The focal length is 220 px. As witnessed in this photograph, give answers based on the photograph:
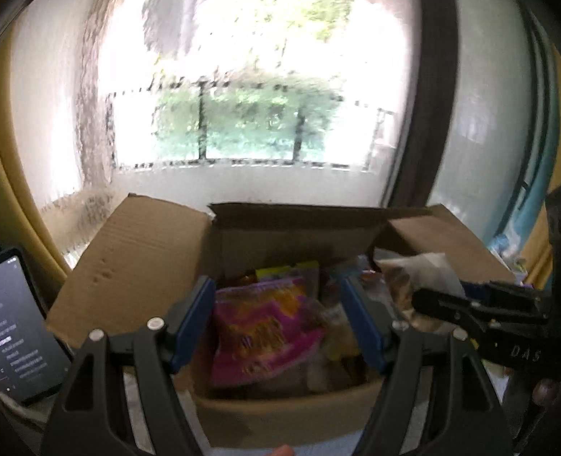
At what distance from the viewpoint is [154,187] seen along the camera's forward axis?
266mm

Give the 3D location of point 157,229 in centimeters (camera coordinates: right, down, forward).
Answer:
(-12.9, 0.2, 20.6)

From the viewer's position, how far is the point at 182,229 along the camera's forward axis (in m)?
0.227

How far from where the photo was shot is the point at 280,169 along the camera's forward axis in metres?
0.298

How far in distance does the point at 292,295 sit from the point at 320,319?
0.139ft

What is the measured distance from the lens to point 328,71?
232 millimetres

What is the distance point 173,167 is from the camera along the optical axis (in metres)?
0.258

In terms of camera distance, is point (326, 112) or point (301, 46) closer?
point (301, 46)

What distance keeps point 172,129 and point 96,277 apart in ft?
0.630

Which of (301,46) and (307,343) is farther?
(301,46)

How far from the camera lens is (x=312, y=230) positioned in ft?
1.032

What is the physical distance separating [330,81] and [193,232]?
0.256 m

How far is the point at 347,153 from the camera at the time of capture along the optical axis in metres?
0.308

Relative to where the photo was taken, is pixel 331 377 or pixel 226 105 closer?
pixel 331 377

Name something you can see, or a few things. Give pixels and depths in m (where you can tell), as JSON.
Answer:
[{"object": "pale translucent snack bag", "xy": [415, 276]}, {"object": "pink packet", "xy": [263, 338], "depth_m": 0.170}, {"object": "dark tablet", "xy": [18, 330]}, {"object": "open cardboard box", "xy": [285, 417]}]

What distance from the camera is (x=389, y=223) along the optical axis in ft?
1.078

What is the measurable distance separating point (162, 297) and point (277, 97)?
0.250 metres

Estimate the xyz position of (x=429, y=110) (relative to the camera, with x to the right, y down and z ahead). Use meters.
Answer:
(0.238, -0.184, 0.254)
